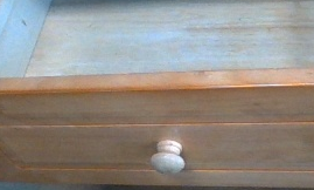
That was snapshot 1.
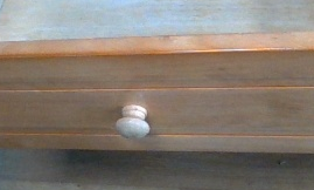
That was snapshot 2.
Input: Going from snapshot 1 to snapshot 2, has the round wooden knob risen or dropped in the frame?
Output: risen
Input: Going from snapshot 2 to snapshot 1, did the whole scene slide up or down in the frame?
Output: down
